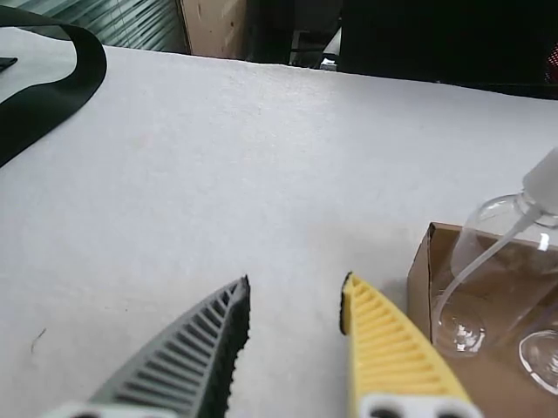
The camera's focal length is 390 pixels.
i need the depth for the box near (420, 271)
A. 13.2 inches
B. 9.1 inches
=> B.
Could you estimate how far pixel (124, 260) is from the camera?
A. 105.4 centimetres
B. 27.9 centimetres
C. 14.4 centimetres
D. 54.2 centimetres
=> B.
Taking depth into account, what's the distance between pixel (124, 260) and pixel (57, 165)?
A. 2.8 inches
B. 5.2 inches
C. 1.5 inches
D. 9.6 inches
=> B.
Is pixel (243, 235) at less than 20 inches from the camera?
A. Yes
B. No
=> A.
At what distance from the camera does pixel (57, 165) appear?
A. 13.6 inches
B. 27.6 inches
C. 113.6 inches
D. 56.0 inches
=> A.
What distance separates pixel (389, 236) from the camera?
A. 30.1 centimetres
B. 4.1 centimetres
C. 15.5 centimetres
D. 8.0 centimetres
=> A.
